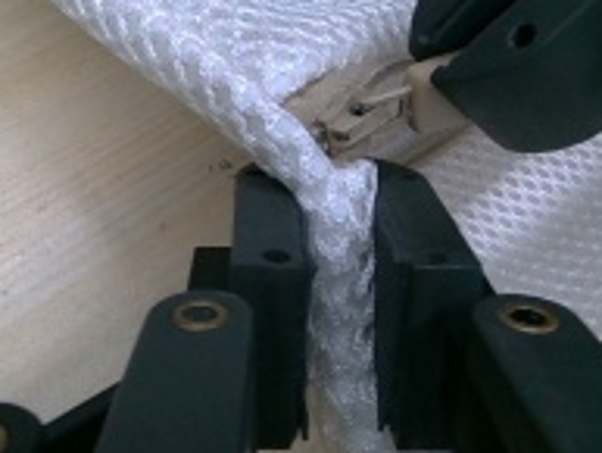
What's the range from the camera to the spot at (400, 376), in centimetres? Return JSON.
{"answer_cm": 8.1}
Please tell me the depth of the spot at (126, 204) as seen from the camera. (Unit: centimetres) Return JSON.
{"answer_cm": 14.5}
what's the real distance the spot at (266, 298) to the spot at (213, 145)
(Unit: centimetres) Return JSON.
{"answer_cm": 8.3}
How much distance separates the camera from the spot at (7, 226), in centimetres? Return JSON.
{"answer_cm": 13.8}
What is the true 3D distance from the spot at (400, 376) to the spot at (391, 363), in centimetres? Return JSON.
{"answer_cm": 0.2}
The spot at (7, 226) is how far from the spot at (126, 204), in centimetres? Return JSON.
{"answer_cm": 2.4}
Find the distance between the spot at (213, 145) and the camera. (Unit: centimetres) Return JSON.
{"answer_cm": 15.4}
